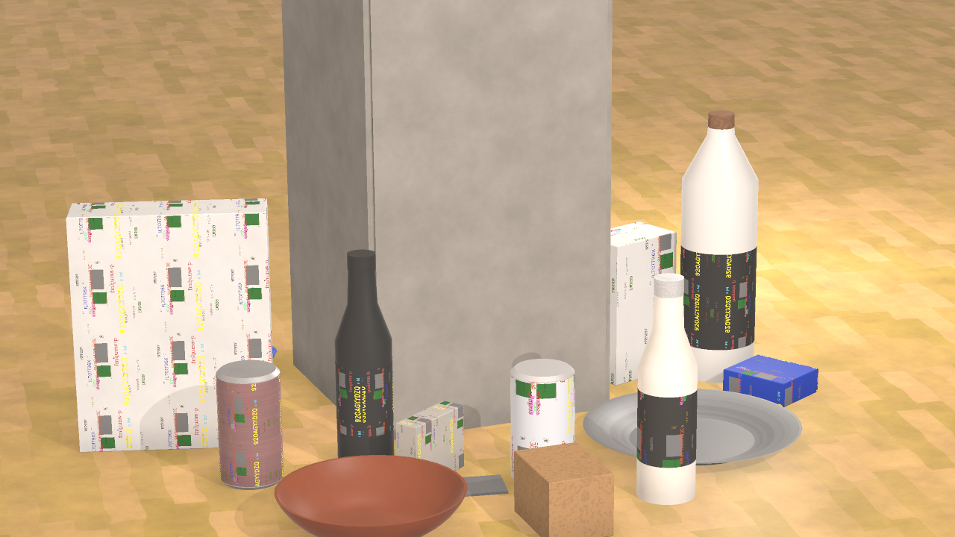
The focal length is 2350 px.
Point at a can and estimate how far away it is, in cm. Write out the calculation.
Position in the image: (541, 405)
Edge pixels: (510, 419), (574, 419)
Apparent span = 574 - 510 = 64 px
Physical span ≈ 6.5 cm
Distance = focal length * physical span / apparent span = 2350 * 6.5 / 64 = 238.7 cm
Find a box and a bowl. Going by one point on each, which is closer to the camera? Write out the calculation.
Box: at (771, 380), depth ≈ 265.3 cm
Bowl: at (371, 496), depth ≈ 237.4 cm
Compare the depths: 237.4 < 265.3
Closer to the camera: bowl
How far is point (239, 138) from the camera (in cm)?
396.0
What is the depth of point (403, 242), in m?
2.50
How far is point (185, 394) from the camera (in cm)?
252.1
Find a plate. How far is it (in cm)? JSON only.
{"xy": [718, 426], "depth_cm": 258.1}
